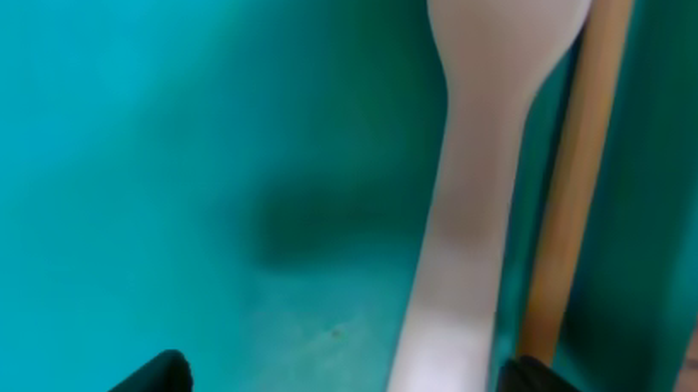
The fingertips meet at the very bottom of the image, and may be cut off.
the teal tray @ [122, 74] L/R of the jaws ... Left.
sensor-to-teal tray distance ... 11.3 centimetres.
